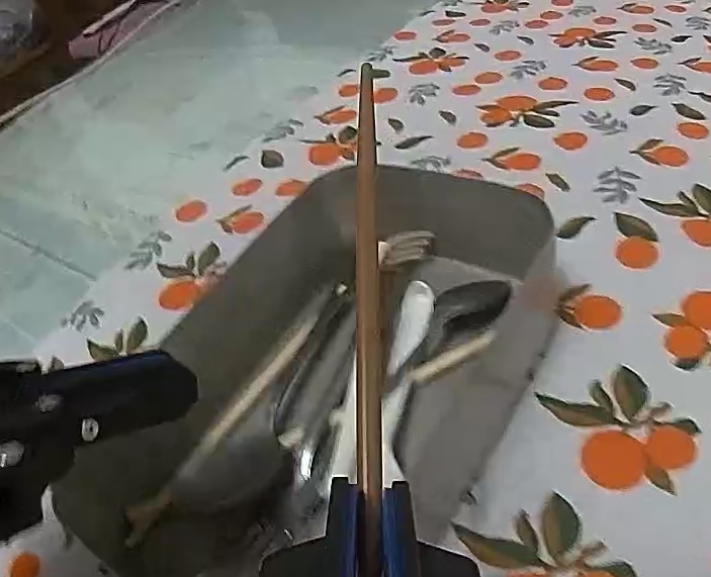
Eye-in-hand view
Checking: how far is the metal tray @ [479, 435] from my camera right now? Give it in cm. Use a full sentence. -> The metal tray @ [479, 435] lies at roughly 21.5 centimetres from the camera.
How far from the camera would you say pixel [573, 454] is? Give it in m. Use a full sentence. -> Along the camera's viewing axis, pixel [573, 454] is 0.219 metres out.
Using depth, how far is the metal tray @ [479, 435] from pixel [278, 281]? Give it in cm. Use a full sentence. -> As the crow flies, the metal tray @ [479, 435] to pixel [278, 281] is 12.5 centimetres.
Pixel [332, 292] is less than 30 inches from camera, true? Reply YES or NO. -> YES
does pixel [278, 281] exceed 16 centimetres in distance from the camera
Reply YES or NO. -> YES
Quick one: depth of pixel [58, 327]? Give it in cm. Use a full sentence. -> Along the camera's viewing axis, pixel [58, 327] is 36.5 centimetres out.
